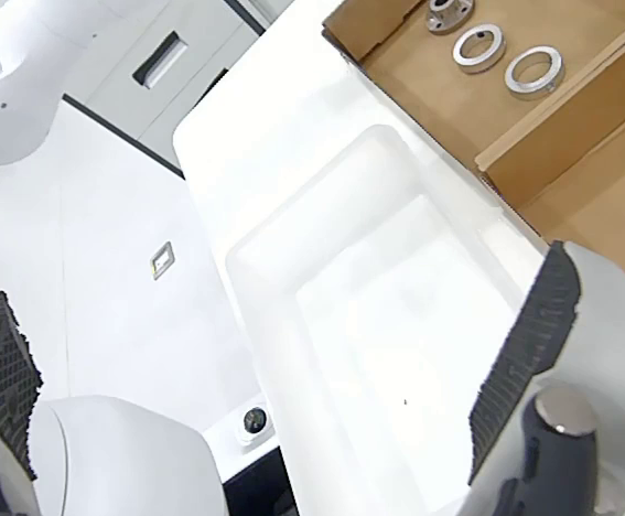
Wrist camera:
distance camera the counter located at (271, 86)
Estimated at 77.6 centimeters.
Tell me how far into the scene pixel (506, 196) sits, measured from the camera.
About 43.4 centimeters from the camera.
I want to know how far the flange located at (451, 11) is from pixel (379, 230).
Approximately 27.1 centimeters.
Given 100 centimeters, is the tray located at (323, 196) nearer the camera than that? Yes or no?
Yes.
Could you estimate how far the flange located at (451, 11) is from the camera?
About 59.4 centimeters from the camera.
From the camera, how far is pixel (379, 230)?
Depth: 53.4 centimeters.
Of pixel (87, 152) and pixel (291, 128), which sits deeper in the scene?
It would be pixel (87, 152).
